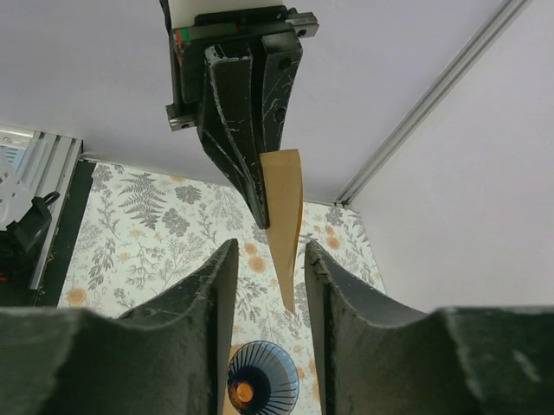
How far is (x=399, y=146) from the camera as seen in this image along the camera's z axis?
0.881 meters

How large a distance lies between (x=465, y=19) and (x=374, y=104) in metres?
0.234

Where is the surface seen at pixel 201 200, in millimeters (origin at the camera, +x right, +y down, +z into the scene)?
(-174, -20, 797)

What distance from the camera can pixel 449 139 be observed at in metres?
0.744

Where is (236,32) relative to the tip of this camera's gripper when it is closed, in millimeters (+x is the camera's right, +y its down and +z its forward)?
(-17, -105, 17)

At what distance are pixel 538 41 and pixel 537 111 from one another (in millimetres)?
127

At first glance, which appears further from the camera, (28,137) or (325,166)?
(325,166)

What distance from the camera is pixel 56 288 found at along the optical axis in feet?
1.830

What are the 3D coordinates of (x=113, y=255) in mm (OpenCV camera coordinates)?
(-302, 87, 629)

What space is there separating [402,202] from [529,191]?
29.2 cm

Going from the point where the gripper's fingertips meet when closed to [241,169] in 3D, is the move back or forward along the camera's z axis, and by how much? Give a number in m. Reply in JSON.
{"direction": "forward", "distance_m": 0.077}

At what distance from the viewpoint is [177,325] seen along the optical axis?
0.209 feet

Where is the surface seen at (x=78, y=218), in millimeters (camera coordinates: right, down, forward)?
(-380, 18, 648)

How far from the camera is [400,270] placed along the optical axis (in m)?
0.832

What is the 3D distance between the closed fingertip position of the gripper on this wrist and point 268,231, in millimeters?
88

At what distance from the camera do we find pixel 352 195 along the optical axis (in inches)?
40.51

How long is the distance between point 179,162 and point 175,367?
0.812m

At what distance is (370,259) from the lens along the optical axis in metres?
0.906

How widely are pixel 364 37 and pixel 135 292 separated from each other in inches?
25.71

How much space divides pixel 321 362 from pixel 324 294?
0.023 metres

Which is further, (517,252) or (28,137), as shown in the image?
(28,137)

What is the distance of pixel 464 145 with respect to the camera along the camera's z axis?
2.327 feet

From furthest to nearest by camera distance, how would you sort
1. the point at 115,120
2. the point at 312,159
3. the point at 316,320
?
the point at 312,159 → the point at 115,120 → the point at 316,320

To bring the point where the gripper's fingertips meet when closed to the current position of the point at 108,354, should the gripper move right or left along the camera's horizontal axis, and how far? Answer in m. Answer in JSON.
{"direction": "left", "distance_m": 0.018}

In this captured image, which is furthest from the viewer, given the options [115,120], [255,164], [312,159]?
[312,159]

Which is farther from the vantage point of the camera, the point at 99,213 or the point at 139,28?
the point at 99,213

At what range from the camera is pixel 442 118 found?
768mm
